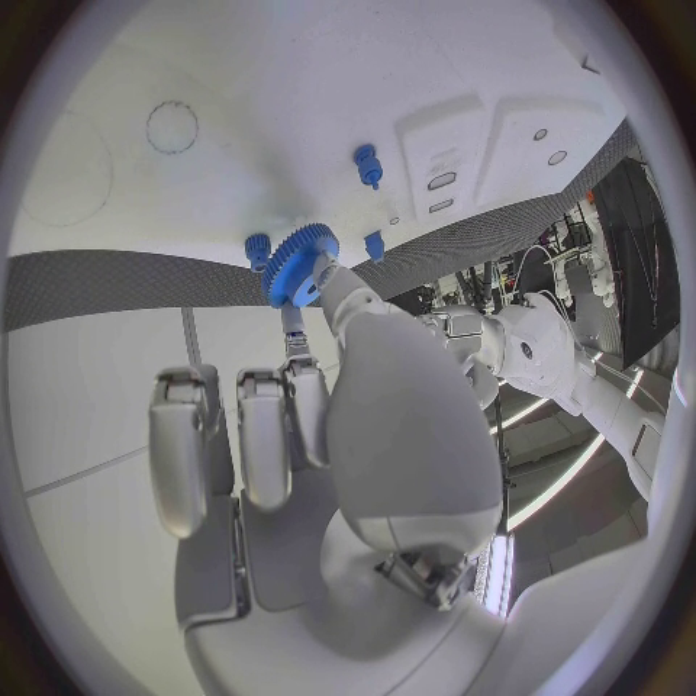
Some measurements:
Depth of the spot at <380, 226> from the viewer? roughly 19.1 cm
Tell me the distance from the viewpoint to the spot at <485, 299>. roughly 59.0 cm
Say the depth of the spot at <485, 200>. roughly 15.6 cm
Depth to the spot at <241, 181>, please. roughly 9.0 cm
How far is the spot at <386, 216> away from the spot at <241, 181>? roughly 13.6 cm
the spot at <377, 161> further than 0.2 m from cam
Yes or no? no
